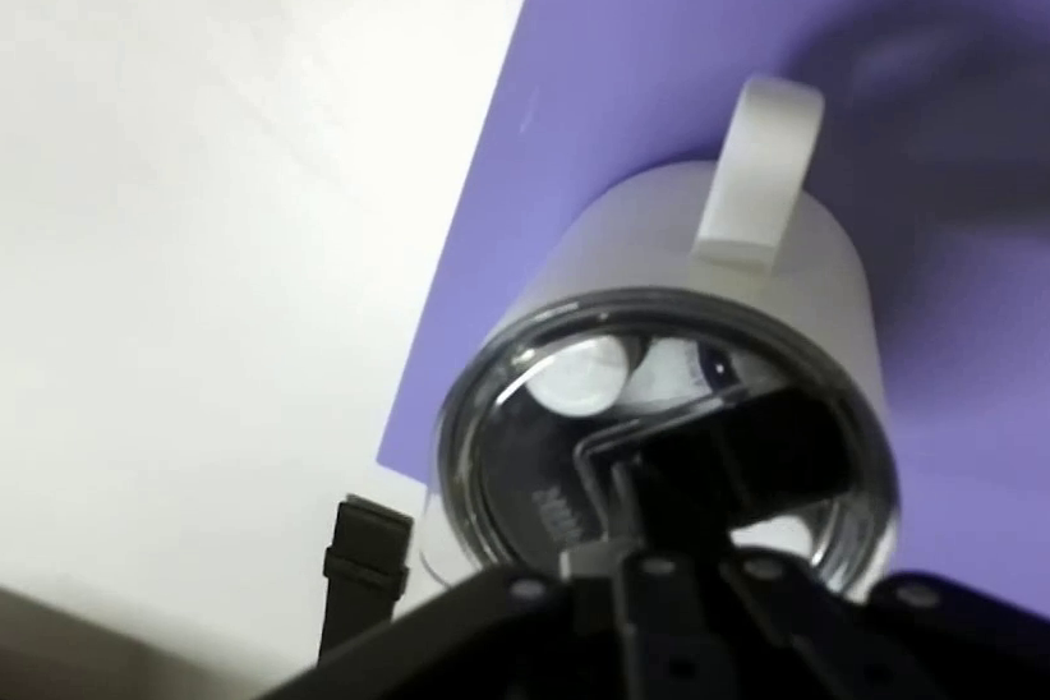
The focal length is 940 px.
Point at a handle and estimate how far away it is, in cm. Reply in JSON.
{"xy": [758, 170], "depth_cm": 16.0}
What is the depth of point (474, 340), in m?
0.284
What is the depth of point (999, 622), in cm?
11.5
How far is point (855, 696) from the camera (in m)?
0.094
